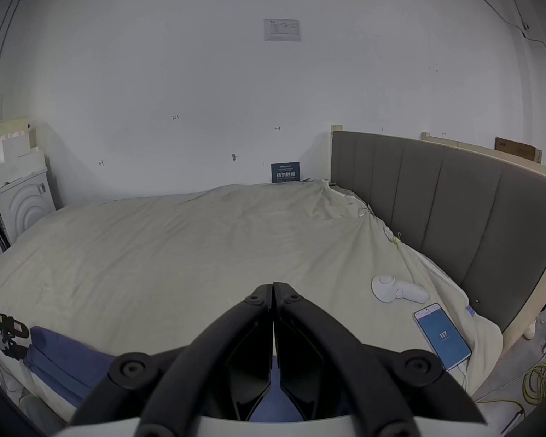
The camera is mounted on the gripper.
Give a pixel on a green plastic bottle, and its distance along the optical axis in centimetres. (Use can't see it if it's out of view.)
can't see it
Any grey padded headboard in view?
yes
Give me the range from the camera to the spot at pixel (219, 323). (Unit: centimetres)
7.1 cm
